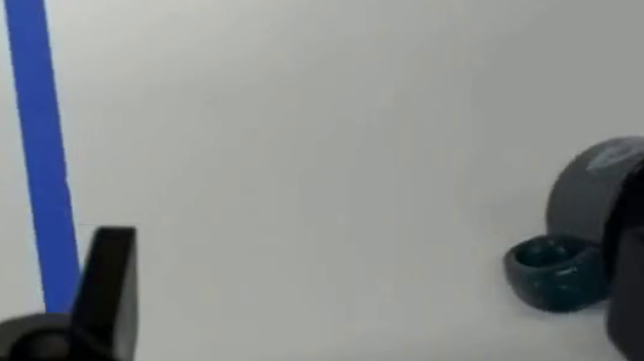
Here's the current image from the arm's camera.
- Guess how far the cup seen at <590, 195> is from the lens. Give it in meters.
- 0.483 m.
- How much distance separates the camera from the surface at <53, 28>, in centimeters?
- 49.7 cm.
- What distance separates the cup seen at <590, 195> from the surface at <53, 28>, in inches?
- 12.1 in.
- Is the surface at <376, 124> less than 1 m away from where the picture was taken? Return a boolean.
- True
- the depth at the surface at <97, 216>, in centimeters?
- 50.8 cm.
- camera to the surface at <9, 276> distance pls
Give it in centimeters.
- 50.5 cm.
